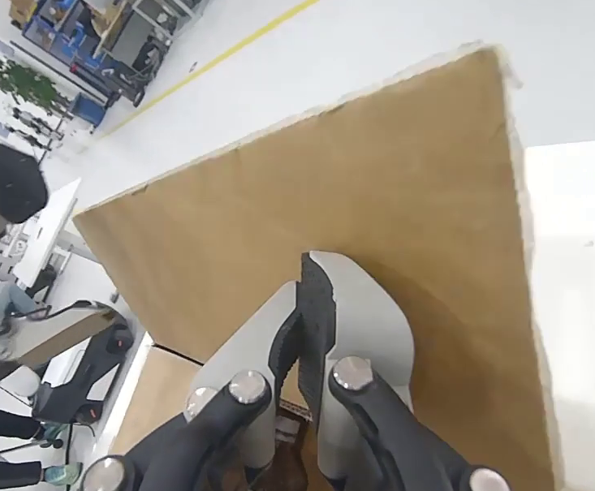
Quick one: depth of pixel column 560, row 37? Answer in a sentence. The range from the camera to pixel column 560, row 37 is 3.7 ft.
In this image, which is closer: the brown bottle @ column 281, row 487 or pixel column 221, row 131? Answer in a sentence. Comparing how far the brown bottle @ column 281, row 487 and pixel column 221, row 131 are from the camera, the nearer is the brown bottle @ column 281, row 487.
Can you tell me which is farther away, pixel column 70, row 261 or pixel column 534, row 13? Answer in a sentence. In terms of distance to the camera, between pixel column 70, row 261 and pixel column 534, row 13 the larger belongs to pixel column 70, row 261.
